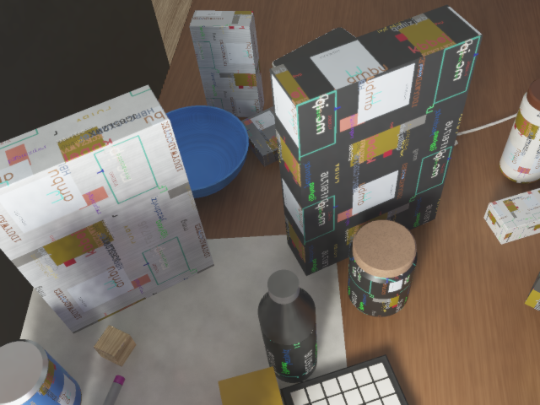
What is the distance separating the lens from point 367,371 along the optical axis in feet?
2.134

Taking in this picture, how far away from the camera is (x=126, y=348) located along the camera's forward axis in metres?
0.689

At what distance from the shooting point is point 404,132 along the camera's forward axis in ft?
1.991

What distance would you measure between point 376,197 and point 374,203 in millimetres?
12

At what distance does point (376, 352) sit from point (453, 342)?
0.303ft

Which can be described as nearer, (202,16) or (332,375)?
(332,375)

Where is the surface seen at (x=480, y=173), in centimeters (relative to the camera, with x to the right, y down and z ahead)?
(30.7, -4.2, 83.1)

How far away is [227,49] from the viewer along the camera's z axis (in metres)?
0.831

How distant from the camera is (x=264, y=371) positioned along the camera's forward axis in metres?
0.614

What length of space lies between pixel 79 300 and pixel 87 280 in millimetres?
37

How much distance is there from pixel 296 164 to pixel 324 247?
0.558ft

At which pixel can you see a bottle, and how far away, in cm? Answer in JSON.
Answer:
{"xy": [288, 327], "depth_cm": 55.7}

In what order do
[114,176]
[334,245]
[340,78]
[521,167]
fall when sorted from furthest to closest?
[521,167] > [334,245] > [114,176] > [340,78]

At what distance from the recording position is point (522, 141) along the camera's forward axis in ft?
2.468

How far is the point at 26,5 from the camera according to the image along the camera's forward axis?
3.559 feet

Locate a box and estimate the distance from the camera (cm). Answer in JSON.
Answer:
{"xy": [369, 130], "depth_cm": 57.8}

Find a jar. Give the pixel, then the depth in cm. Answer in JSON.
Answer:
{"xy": [381, 267], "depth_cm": 62.4}

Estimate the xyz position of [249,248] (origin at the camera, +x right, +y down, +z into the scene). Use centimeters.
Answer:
(-2.8, 6.3, 78.4)

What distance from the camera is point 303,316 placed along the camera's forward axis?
559 millimetres

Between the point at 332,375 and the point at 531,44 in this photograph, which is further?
the point at 531,44
